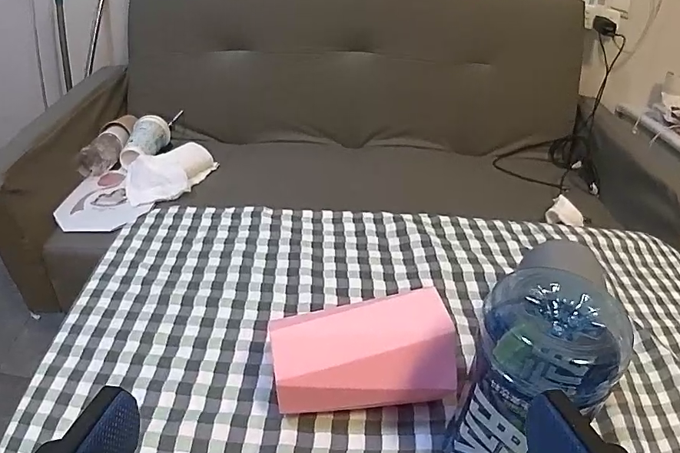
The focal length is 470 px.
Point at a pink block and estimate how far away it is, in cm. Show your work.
Location: (385, 350)
Edges: (274, 365), (455, 340)
Span in pixels = √((455 − 274)² + (365 − 340)²) = 183 px
Actual span ≈ 9.4 cm
Depth = focal length × actual span / span in pixels = 470 × 9.4 / 183 = 24.1 cm
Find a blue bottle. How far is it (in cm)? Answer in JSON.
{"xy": [551, 329], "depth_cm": 17.2}
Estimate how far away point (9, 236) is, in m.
0.725
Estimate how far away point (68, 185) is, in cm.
87.6
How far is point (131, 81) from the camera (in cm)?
106.0
